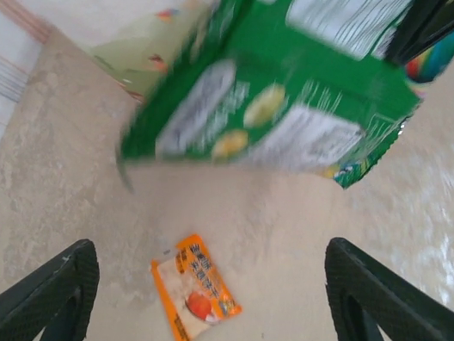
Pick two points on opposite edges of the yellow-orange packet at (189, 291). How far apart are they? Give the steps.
Actual size ≈ 8.3 cm
Edges: (170, 258), (210, 327)
Apparent size = √((210 - 170)² + (327 - 258)²) = 80 px
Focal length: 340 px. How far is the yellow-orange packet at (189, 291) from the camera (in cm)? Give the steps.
Depth = focal length × actual size / apparent size = 340 × 8.3 / 80 = 35.3 cm
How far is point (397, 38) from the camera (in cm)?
14.0
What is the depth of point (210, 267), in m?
0.368
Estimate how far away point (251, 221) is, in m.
0.383
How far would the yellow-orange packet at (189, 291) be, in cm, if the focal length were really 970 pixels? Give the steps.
Depth = focal length × actual size / apparent size = 970 × 8.3 / 80 = 100.6 cm
